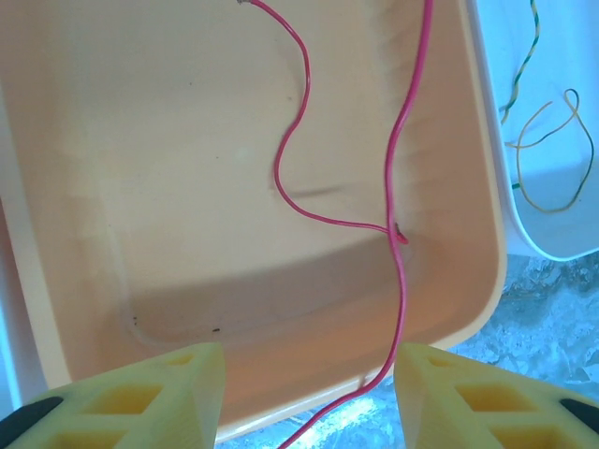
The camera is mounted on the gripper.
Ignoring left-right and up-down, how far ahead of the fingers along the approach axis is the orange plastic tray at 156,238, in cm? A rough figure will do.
12 cm.

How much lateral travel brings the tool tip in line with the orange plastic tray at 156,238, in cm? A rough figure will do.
Approximately 9 cm left.

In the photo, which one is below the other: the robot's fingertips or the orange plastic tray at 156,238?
In the photo, the robot's fingertips are below the orange plastic tray at 156,238.

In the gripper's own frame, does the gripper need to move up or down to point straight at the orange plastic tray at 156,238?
Move down.

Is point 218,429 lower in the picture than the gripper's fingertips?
Yes.

